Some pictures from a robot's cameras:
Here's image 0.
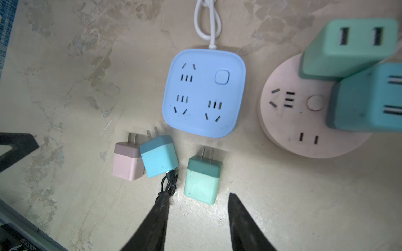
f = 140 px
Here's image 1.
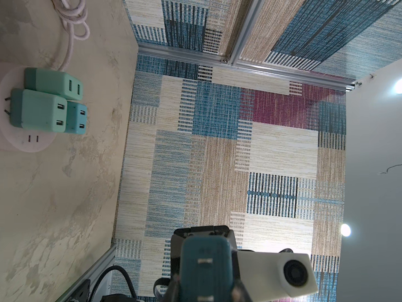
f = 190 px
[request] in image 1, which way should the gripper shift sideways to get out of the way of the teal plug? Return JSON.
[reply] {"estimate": "right"}
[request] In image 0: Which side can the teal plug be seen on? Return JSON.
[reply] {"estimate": "right"}
